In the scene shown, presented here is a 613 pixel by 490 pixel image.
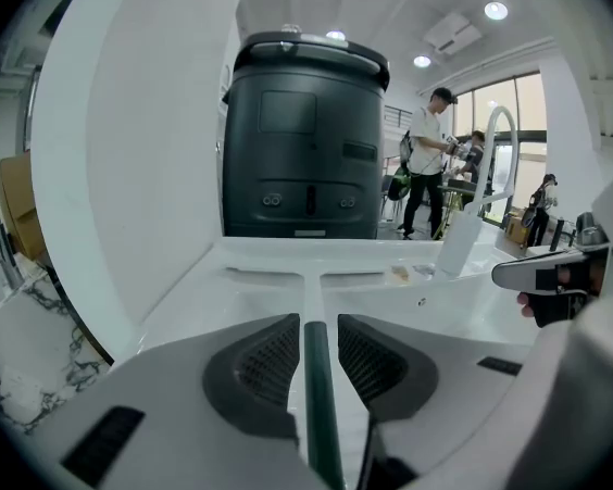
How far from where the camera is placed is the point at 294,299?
0.214 m

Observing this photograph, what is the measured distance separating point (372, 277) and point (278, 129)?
17.00 inches

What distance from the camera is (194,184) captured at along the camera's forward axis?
21.4cm

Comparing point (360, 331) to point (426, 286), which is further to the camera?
point (426, 286)

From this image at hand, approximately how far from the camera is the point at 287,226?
1.632 ft

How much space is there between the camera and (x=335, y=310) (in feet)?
0.723

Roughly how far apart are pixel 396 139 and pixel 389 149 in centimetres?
42.3

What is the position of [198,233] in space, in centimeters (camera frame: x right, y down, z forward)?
(-17.2, -1.7, 23.8)

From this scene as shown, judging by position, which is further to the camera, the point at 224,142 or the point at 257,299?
the point at 224,142

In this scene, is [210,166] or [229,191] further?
[229,191]

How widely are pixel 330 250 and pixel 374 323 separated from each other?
0.199m

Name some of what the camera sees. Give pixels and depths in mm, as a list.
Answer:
- dark bin (304, 142): 407 mm

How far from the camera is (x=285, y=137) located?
1.303 ft

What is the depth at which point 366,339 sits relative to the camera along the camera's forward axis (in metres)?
0.077

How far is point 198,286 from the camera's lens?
0.191m

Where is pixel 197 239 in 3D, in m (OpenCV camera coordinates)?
(-0.172, -0.007, 0.235)

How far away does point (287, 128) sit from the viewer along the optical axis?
1.271 ft

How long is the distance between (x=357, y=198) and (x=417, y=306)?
1.209ft
